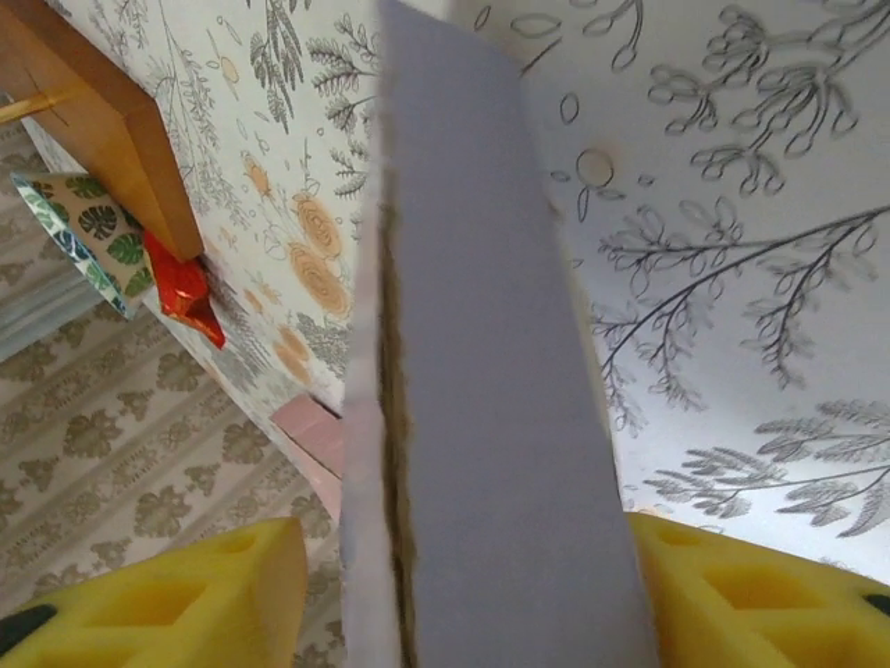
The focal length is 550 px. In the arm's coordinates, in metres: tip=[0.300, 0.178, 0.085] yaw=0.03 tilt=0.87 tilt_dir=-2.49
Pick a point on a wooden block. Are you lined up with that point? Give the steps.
Wooden block: pixel (106, 121)
Going straight down, the gripper lands at: (670, 306)
Offset right in the image ≈ -0.280 m
Offset up in the image ≈ -0.049 m, after correcting for the viewing angle (in raw pixels, the point is above the landing spot)
Image right, in the arm's axes = (cos(yaw), sin(yaw)) = (cos(0.03), sin(0.03)) = (1.000, 0.030)
Image up, in the arm's axes = (-sin(yaw), cos(yaw)) = (-0.030, 1.000)
Move = offset right × image right + offset up × image up = -0.280 × (1.000, 0.030) + (-0.049) × (-0.030, 1.000) = (-0.279, -0.057) m
Goal = tip + move = (0.300, 0.178) + (-0.279, -0.057) = (0.021, 0.121) m
Distance to move = √((-0.279)² + (-0.057)²) = 0.285 m
Lined up (within 0.02 m)? 0.285 ≥ 0.02, so no
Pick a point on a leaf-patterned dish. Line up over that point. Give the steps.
Leaf-patterned dish: pixel (85, 221)
Going straight down, the gripper lands at: (670, 306)
Offset right in the image ≈ -0.343 m
Offset up in the image ≈ -0.132 m, after correcting for the viewing angle (in raw pixels, the point is above the landing spot)
Image right, in the arm's axes = (cos(yaw), sin(yaw)) = (cos(0.03), sin(0.03)) = (1.000, 0.030)
Image up, in the arm's axes = (-sin(yaw), cos(yaw)) = (-0.030, 1.000)
Move = offset right × image right + offset up × image up = -0.343 × (1.000, 0.030) + (-0.132) × (-0.030, 1.000) = (-0.339, -0.142) m
Goal = tip + move = (0.300, 0.178) + (-0.339, -0.142) = (-0.039, 0.036) m
Distance to move = √((-0.339)² + (-0.142)²) = 0.368 m
Already lined up (within 0.02 m)? 0.368 ≥ 0.02, so no
